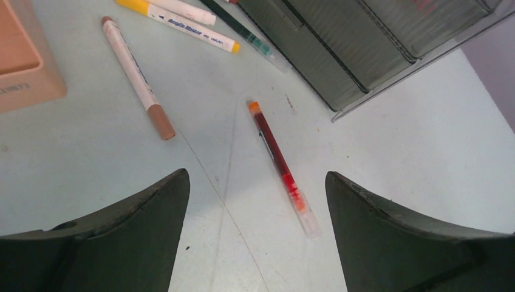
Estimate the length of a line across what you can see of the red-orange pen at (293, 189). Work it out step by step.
True span: about 14.2 cm
Endpoints: (253, 102), (316, 237)
Span in the image = sqrt((316 - 253)^2 + (237 - 102)^2) = 149 px
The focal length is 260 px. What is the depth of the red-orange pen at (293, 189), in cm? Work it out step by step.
Distance from the camera = focal length * true span / span in the image = 260 * 14.2 / 149 = 24.8 cm
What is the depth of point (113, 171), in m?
0.209
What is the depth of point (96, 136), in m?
0.212
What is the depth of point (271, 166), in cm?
25.2
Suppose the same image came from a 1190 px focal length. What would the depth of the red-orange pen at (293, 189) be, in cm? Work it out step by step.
Distance from the camera = focal length * true span / span in the image = 1190 * 14.2 / 149 = 113.4 cm
